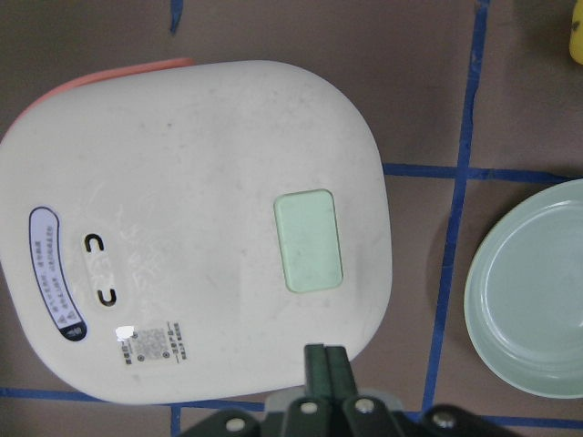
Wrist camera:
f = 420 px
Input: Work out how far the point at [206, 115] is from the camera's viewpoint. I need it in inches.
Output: The camera is 6.9 in from the point at [206, 115].
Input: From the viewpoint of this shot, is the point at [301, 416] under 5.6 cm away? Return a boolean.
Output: False
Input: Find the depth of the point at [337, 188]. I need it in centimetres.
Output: 18.1 cm, roughly.
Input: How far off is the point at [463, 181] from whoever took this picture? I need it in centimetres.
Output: Roughly 36.2 cm from the viewpoint.
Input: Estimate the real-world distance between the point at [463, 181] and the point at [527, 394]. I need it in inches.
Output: Roughly 8.8 in in a straight line.
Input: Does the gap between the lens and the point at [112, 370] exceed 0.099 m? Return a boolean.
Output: True
